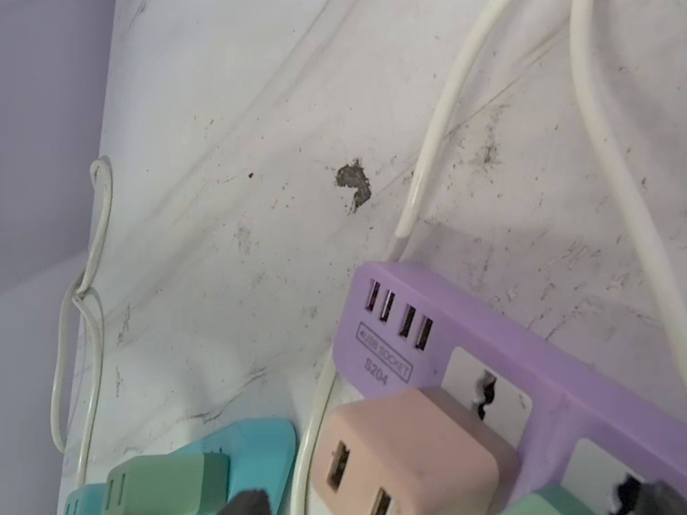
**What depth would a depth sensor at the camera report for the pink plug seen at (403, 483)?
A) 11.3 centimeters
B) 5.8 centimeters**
A

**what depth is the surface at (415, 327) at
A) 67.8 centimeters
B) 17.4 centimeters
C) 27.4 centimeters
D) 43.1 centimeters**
B

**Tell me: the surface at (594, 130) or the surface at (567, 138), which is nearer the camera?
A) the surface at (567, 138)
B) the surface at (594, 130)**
B

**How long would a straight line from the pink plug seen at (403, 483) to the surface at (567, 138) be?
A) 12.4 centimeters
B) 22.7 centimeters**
A

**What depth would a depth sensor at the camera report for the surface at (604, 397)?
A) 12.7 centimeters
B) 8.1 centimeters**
A

